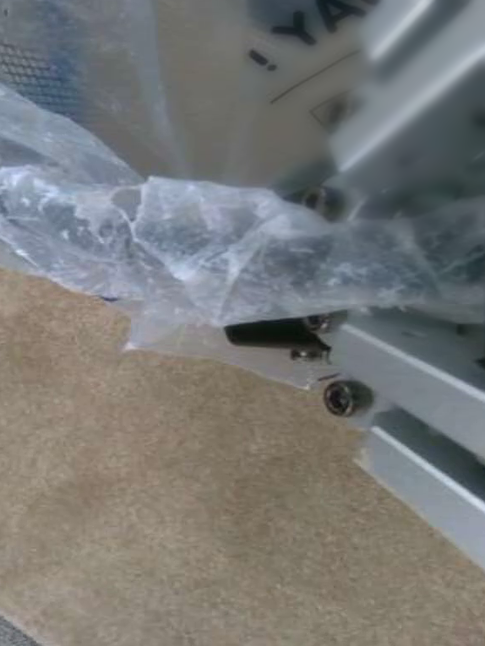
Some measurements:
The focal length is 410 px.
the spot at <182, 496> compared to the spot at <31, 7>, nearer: the spot at <31, 7>
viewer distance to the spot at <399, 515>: 13.7 inches
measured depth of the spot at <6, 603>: 17.8 inches
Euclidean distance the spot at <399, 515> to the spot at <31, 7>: 14.8 inches
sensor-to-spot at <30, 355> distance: 19.6 inches
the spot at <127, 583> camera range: 16.2 inches
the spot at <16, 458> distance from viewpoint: 18.9 inches
